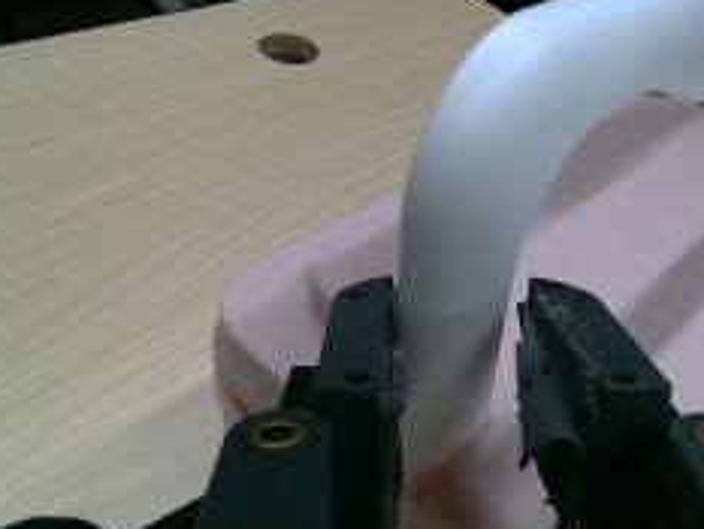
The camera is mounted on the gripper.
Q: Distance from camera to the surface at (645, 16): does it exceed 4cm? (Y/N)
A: Y
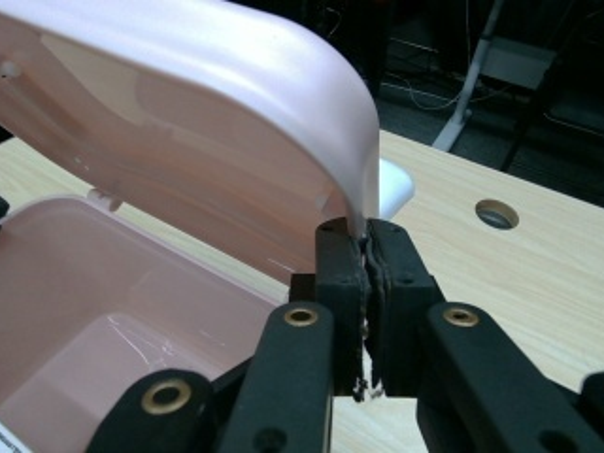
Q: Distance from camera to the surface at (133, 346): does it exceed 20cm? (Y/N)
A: Y
